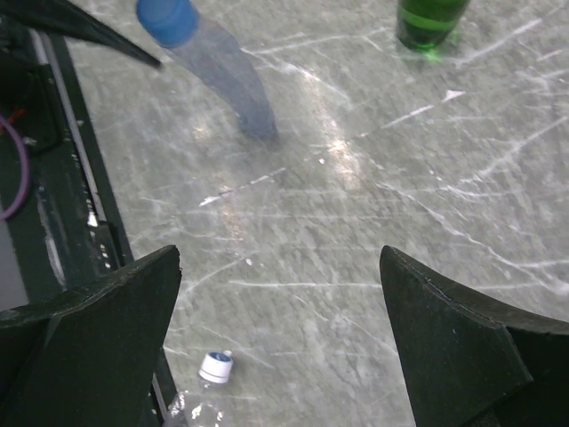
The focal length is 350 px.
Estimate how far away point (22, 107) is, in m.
0.461
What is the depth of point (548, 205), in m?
0.362
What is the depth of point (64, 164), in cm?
45.1
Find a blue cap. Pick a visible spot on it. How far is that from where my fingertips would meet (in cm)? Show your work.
Where the fingertips would meet: at (278, 255), depth ≈ 14.9 cm
Blue cap: at (169, 20), depth ≈ 20.3 cm
Ahead = object depth − fingertip depth = 20.3 − 14.9 = 5.4 cm
Right of the fingertips ≈ -6.6 cm
Down from the fingertips ≈ -13.1 cm
Total distance = √(ahead² + right² + down²) = √(5.4² + (-6.6)² + (-13.1)²) = 15.6 cm
